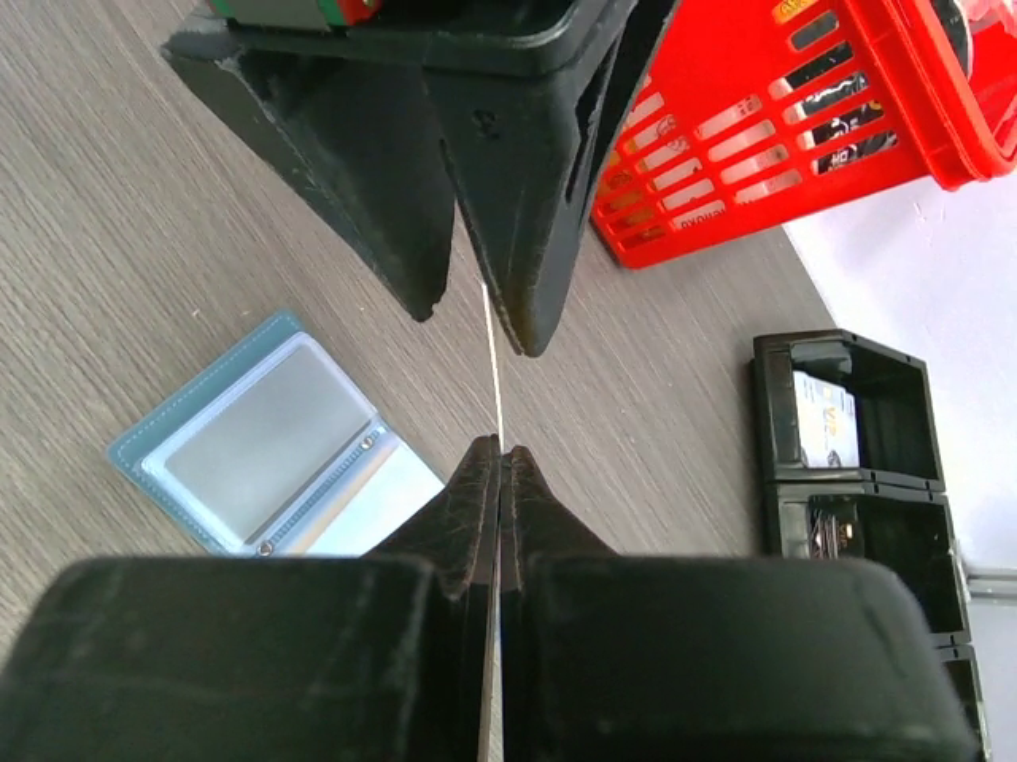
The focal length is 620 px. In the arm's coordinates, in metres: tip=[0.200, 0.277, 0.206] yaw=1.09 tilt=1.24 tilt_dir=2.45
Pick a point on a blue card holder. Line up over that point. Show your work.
Blue card holder: pixel (270, 459)
Spot straight below the gripper: (299, 514)
Gap right in the image ≈ -0.016 m
Gap up in the image ≈ 0.024 m
Image right, in the arm's axes = (cos(yaw), sin(yaw)) = (cos(1.09), sin(1.09)) = (0.462, 0.887)
Image up, in the arm's axes = (-sin(yaw), cos(yaw)) = (-0.887, 0.462)
Move = gap right · image right + gap up · image up = -0.016 · (0.462, 0.887) + 0.024 · (-0.887, 0.462) = (-0.029, -0.003) m
Target = tip + move = (0.200, 0.277) + (-0.029, -0.003) = (0.171, 0.274) m
Length of the move = √((-0.029)² + (-0.003)²) = 0.029 m
Lined up to begin with (within 0.02 m)? 0.029 ≥ 0.02, so no
